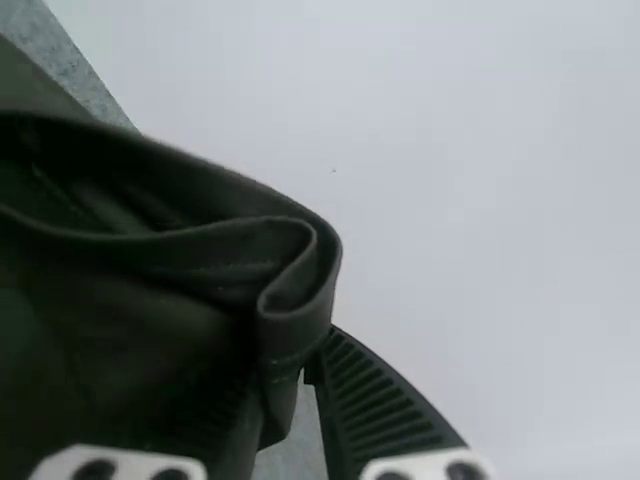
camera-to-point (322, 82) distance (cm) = 33.7
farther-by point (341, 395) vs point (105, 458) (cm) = 2.6
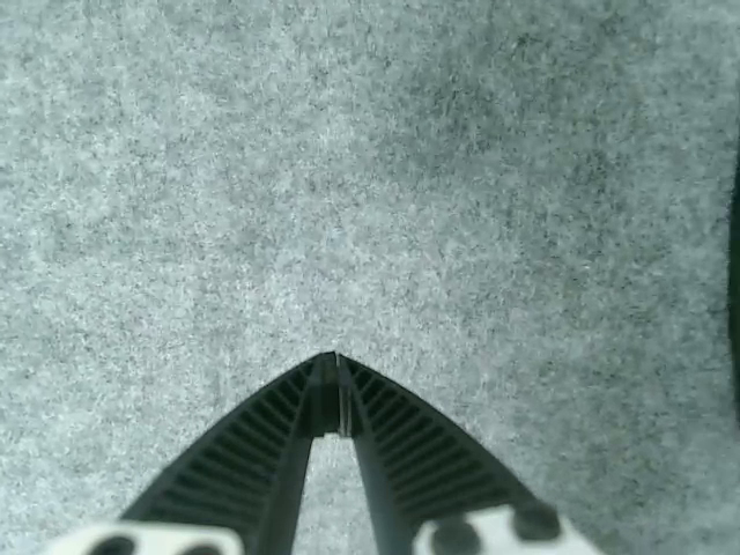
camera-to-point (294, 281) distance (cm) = 20.3
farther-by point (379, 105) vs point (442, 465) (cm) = 9.6
